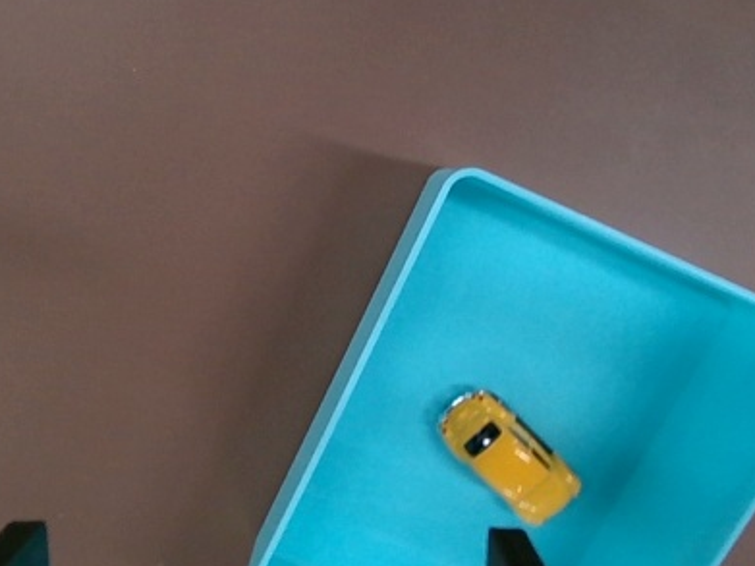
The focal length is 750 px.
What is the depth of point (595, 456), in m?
0.511
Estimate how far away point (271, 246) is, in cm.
48.1
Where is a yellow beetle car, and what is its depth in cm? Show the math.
Location: (487, 437)
Edges: (452, 403), (562, 508)
Apparent size = √((562 − 452)² + (508 − 403)²) = 152 px
Real size ≈ 10.0 cm
Distance from the camera = focal length × real size / apparent size = 750 × 10.0 / 152 = 49.3 cm
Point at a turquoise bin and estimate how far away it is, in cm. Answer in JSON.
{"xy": [676, 385], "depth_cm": 49.6}
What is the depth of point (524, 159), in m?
0.467
